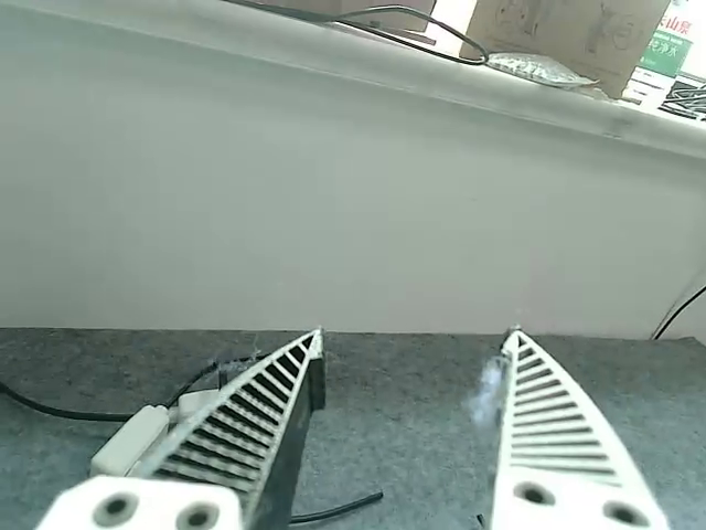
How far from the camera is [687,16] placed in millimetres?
574

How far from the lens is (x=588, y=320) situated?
613mm

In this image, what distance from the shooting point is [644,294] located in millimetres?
618

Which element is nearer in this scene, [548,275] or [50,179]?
[50,179]

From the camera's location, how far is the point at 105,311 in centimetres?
42.2

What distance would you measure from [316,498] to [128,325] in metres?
0.224

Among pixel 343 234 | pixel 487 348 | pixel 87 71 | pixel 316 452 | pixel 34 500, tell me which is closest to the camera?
pixel 34 500

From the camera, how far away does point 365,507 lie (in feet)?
1.107

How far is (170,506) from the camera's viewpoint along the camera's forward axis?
0.221ft

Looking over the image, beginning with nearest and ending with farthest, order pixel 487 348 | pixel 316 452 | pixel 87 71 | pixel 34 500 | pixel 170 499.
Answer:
pixel 170 499
pixel 34 500
pixel 87 71
pixel 316 452
pixel 487 348

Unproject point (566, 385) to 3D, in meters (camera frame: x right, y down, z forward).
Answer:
(0.043, 0.024, 0.101)

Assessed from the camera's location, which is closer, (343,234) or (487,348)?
(343,234)

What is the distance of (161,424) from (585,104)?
412mm

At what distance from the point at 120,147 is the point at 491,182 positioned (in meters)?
0.315

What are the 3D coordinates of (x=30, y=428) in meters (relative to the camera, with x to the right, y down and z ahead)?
(-0.213, 0.107, 0.328)

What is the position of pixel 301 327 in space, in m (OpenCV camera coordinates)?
(-0.052, 0.060, 0.492)

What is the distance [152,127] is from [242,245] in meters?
0.118

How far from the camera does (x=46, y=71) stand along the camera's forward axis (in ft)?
1.054

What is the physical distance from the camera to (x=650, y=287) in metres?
0.615

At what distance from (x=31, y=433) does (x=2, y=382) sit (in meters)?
0.056

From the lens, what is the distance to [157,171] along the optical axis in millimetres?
375

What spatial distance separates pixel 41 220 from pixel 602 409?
0.528 meters

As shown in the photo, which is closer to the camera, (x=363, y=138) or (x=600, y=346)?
(x=363, y=138)
